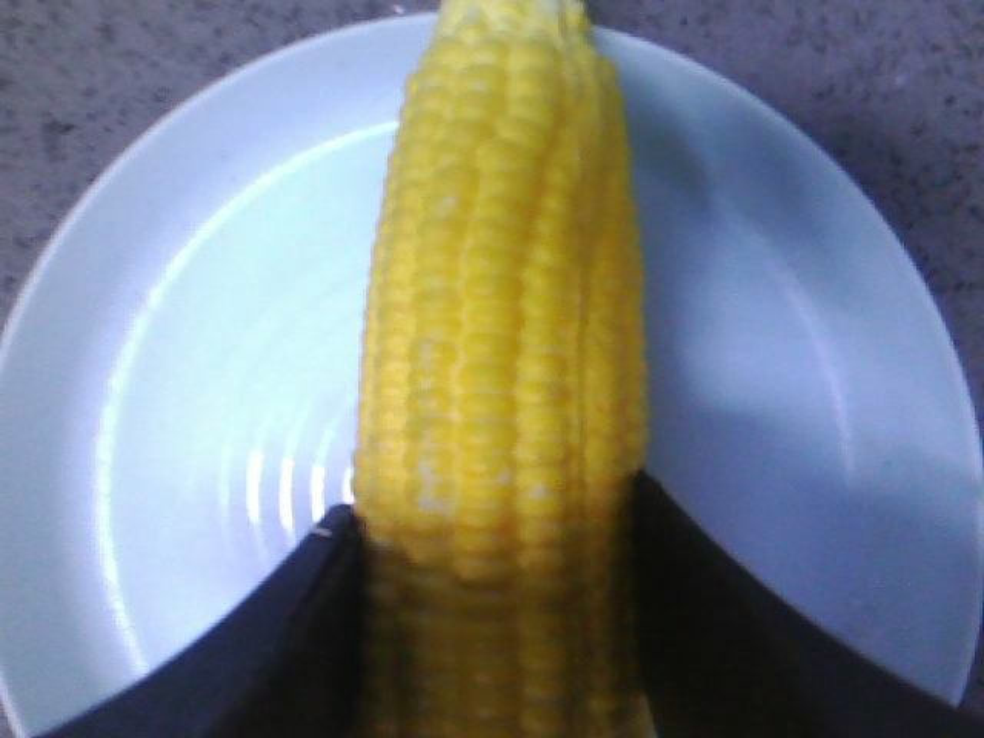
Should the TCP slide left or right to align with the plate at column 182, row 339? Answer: left
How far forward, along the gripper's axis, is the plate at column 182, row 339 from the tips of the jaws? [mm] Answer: 58 millimetres
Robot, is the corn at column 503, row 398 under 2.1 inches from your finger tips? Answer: yes
